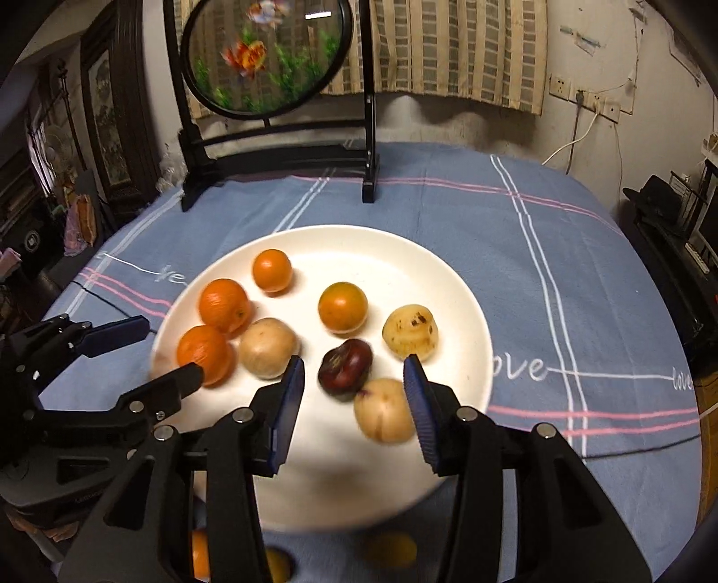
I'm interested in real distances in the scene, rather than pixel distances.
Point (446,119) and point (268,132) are 0.74 m apart.
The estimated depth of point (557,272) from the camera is 0.24 m.
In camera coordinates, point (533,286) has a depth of 0.23 m.
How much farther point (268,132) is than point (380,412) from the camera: 0.24 m.
